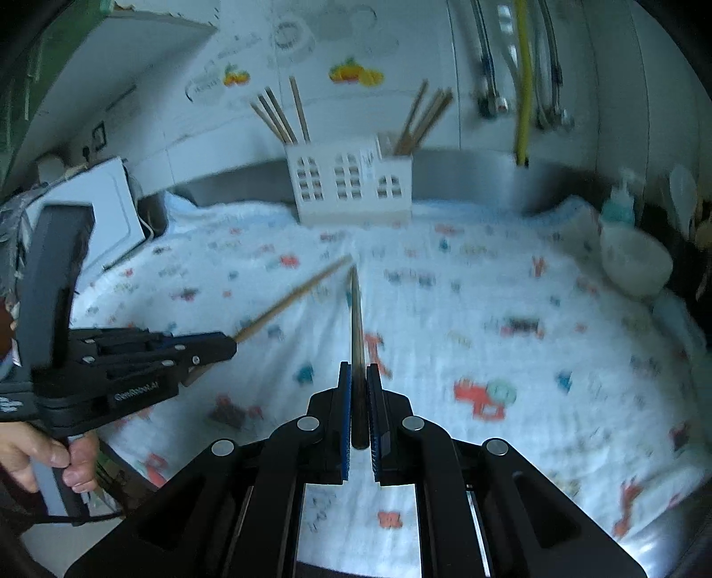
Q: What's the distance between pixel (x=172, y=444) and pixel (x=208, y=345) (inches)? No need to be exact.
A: Roughly 3 in
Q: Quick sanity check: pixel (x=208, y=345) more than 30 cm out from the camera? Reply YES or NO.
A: NO
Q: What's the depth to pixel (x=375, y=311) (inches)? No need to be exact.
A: Roughly 10 in
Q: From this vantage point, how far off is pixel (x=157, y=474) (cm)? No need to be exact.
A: Roughly 12 cm
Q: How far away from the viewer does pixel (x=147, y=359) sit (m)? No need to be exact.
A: Roughly 0.12 m
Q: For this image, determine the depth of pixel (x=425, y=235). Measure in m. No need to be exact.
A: Roughly 0.38 m
